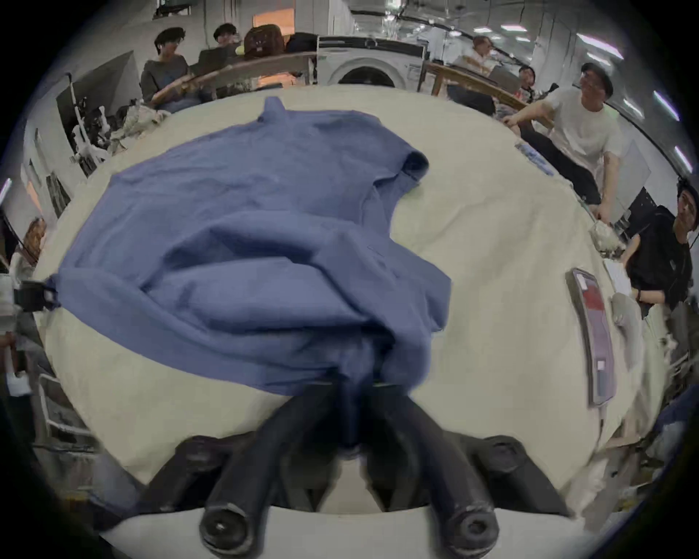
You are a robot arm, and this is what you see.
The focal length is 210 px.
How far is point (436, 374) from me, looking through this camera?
10.7cm
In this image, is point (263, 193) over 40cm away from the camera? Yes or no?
No
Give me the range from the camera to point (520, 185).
23.6cm
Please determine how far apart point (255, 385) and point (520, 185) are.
41.7cm
